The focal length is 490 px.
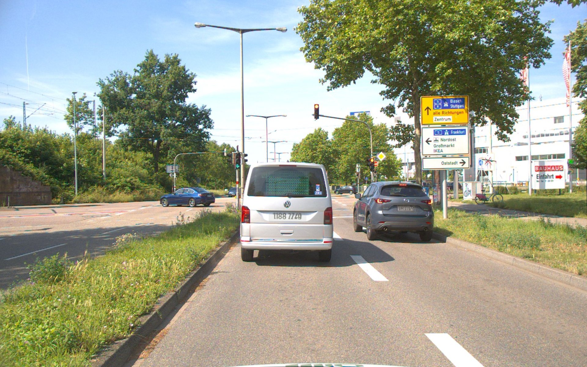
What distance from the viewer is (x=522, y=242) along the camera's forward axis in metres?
11.7

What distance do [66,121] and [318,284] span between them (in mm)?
59201

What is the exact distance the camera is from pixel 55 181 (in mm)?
47316

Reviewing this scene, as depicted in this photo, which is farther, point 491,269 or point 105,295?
point 491,269

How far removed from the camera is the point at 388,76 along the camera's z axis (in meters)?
21.9

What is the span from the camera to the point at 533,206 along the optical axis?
26.2 meters

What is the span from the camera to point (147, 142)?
2952 inches

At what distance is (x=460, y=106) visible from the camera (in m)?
20.4

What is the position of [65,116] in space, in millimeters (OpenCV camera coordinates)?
(-28060, -7329, 59515)

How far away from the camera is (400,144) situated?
24.4 metres

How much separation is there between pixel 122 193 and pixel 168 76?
1082 inches

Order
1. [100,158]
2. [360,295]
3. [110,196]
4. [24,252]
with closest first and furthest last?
[360,295], [24,252], [110,196], [100,158]

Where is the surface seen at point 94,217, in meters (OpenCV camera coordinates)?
(-11.68, 2.04, 28.36)

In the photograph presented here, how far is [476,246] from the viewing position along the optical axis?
1206 cm

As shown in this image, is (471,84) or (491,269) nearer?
(491,269)

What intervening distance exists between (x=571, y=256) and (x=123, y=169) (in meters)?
62.3

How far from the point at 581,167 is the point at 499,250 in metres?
13.9

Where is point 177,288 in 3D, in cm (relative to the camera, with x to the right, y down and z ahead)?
(-160, 136, 653)

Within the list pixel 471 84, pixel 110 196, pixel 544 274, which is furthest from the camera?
pixel 110 196

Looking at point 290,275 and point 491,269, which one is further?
point 491,269

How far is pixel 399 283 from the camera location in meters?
7.82

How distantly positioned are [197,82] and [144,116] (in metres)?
10.7

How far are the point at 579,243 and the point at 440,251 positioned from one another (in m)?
3.36
